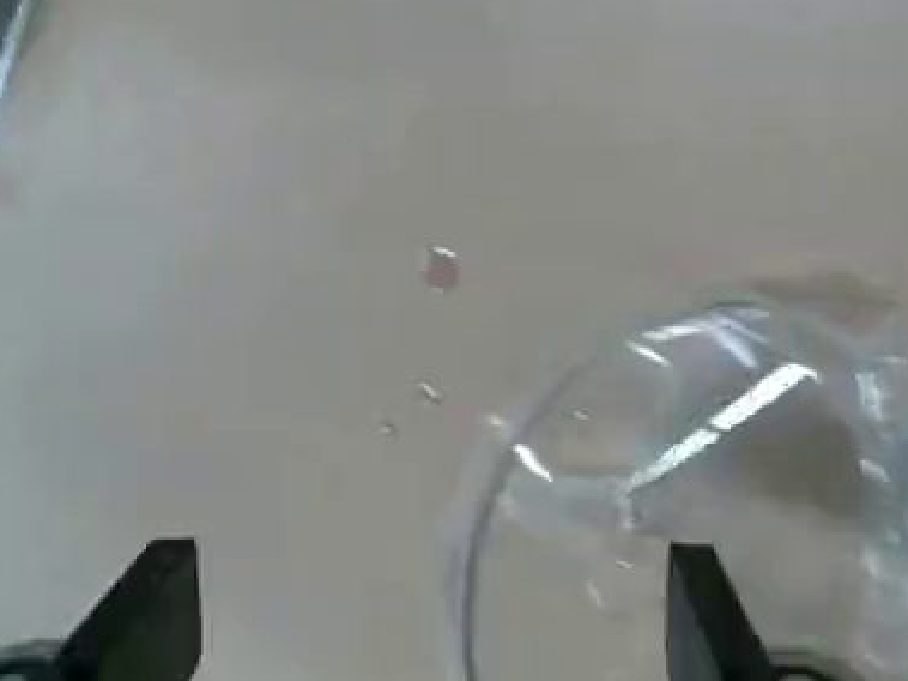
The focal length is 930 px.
How far must the arm move sideways so the gripper is aligned with the funnel located at (707, 480)?
a: left by 0.063 metres
b: right by 0.063 metres
b
How far ahead of the fingertips is the funnel located at (707, 480), measured along the gripper's pointing direction?
a: 0.172 metres
b: 0.037 metres
c: 0.017 metres
d: 0.079 metres
d
